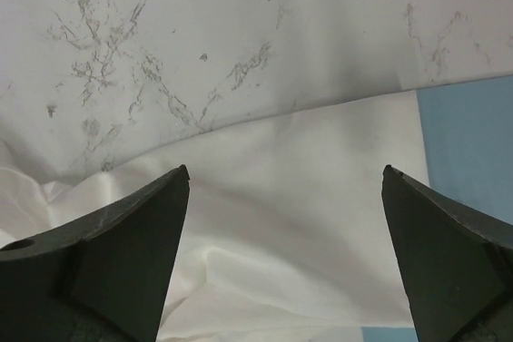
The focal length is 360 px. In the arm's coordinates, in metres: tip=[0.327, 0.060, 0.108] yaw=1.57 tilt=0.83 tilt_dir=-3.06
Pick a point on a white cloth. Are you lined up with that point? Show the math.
White cloth: at (285, 258)
Where the gripper would land if it went straight down: (297, 152)
Error right in the picture ≈ -0.004 m
Error up in the picture ≈ -0.055 m
Picture right, in the arm's axes = (cos(yaw), sin(yaw)) = (cos(1.57), sin(1.57)) = (0.001, 1.000)
Picture up, in the arm's axes = (-sin(yaw), cos(yaw)) = (-1.000, 0.001)
Move = error right × picture right + error up × picture up = -0.004 × (0.001, 1.000) + (-0.055) × (-1.000, 0.001) = (0.055, -0.004) m
Target = tip + move = (0.327, 0.060) + (0.055, -0.004) = (0.382, 0.056) m
Distance to move = √(0.055² + (-0.004)²) = 0.055 m
Lined up (within 0.02 m)? 0.055 ≥ 0.02, so no
